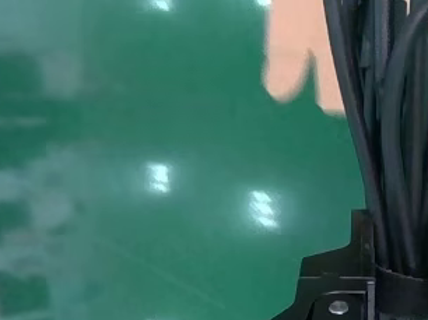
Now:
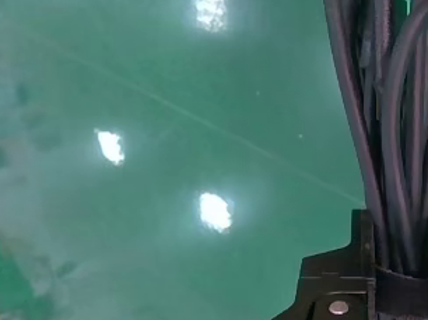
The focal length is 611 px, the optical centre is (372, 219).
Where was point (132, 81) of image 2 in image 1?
[195, 289]
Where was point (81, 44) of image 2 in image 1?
[151, 253]
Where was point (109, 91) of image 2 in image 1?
[172, 296]
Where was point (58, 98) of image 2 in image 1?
[122, 297]
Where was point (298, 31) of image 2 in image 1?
hidden
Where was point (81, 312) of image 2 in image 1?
out of view
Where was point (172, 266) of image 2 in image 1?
out of view
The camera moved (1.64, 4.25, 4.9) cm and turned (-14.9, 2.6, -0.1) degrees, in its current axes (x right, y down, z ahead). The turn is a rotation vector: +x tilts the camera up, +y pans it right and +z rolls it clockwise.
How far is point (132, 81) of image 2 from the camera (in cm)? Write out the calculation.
In image 1: (195, 289)
Lens distortion: small
With the camera's turn undone = (195, 289) rotated by (14.9, -2.6, 0.1) degrees = (164, 129)
Shift in y = 129 - 81 = 48 px
Pixels from centre = 129 - 219 = -90 px
Depth = (focal length × move down - pixels from centre × move ahead) / shift = (611 × 4.25 - (-90) × 4.9) / 48 = (2596.75 - (-441)) / 48 = 3037.75 / 48 = 63.3 cm
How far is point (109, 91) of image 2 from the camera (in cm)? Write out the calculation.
In image 1: (172, 296)
Lens distortion: small
With the camera's turn undone = (172, 296) rotated by (14.9, -2.6, 0.1) degrees = (140, 136)
Shift in y = 136 - 91 = 45 px
Pixels from centre = 136 - 219 = -83 px
Depth = (focal length × move down - pixels from centre × move ahead) / shift = (611 × 4.25 - (-83) × 4.9) / 45 = (2596.75 - (-406.7)) / 45 = 3003.45 / 45 = 66.7 cm
